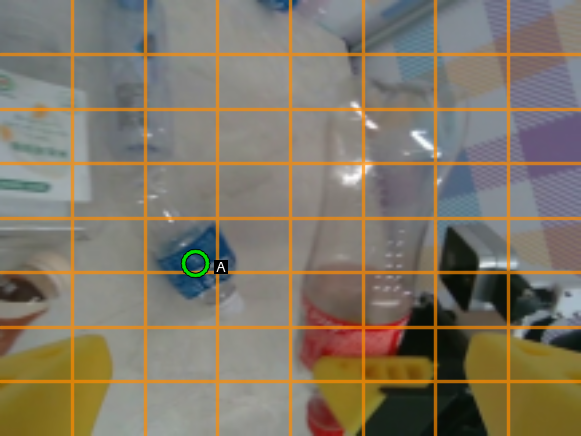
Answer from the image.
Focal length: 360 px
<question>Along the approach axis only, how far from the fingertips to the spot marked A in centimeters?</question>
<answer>That'd be 19.1 centimetres.</answer>
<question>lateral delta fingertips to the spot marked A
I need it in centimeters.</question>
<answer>Probably 7.7 centimetres to the left.</answer>
